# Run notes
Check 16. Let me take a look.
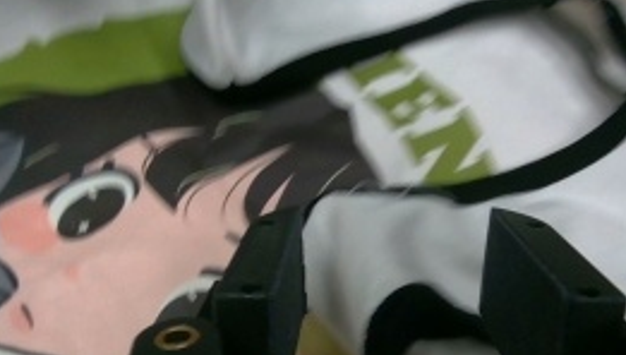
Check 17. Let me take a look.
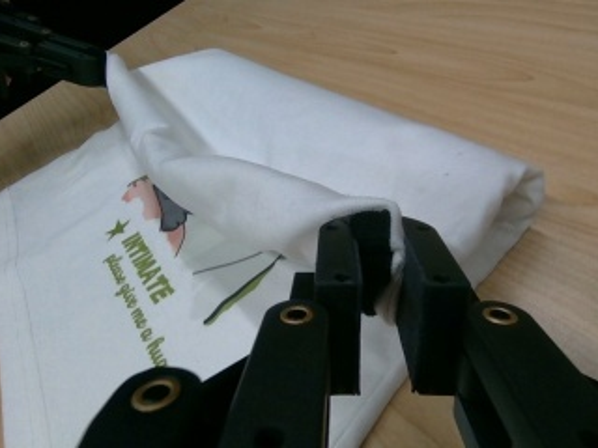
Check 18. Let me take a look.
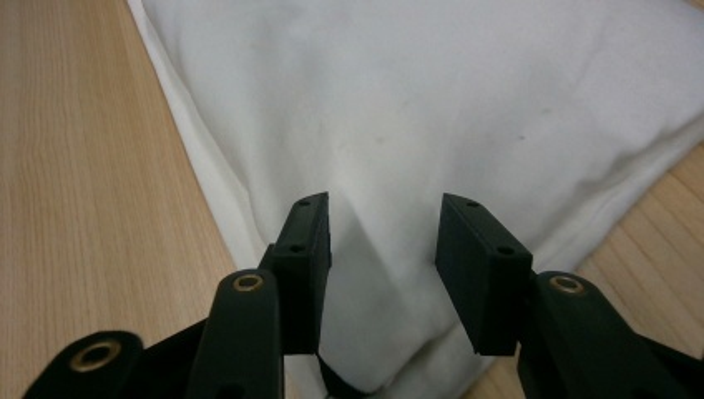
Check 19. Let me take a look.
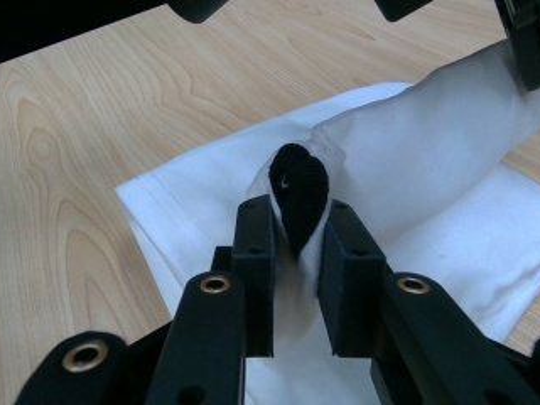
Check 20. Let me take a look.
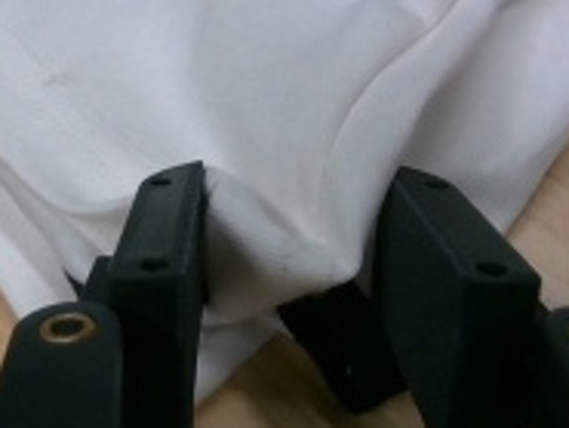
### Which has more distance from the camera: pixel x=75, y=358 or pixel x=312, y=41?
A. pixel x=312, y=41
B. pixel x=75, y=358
A

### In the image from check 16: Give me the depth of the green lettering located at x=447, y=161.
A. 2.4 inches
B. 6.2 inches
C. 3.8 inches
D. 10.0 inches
B

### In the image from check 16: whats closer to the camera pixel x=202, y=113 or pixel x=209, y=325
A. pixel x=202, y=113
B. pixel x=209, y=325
B

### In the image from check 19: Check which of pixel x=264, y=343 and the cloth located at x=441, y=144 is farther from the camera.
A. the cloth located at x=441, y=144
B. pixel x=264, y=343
A

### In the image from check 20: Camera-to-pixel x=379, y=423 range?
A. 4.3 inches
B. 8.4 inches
A

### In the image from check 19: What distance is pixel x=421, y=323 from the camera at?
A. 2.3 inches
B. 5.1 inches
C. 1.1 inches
A

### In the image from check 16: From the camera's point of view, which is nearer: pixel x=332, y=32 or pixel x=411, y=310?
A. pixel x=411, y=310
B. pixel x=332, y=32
A

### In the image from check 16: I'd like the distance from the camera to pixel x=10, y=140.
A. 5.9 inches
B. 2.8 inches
A

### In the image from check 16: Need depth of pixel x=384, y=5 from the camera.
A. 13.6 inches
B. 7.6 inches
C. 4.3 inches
B

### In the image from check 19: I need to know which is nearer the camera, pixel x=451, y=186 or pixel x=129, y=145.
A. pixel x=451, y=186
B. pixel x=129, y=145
A

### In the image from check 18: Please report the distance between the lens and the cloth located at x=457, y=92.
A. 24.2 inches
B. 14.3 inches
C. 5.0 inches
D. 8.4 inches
C

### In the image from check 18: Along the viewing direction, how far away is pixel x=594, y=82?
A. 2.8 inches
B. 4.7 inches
B

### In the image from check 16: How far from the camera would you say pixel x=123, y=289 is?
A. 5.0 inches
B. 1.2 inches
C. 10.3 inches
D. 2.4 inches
A

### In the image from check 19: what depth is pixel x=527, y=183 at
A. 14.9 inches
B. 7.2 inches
B

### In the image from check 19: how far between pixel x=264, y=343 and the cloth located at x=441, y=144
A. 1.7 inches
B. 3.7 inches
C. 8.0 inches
B

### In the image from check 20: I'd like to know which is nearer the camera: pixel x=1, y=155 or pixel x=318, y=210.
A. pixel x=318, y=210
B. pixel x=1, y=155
A

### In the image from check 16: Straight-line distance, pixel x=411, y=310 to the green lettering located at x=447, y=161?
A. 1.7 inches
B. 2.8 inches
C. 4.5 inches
B

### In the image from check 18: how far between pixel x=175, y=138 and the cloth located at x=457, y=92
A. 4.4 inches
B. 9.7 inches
A

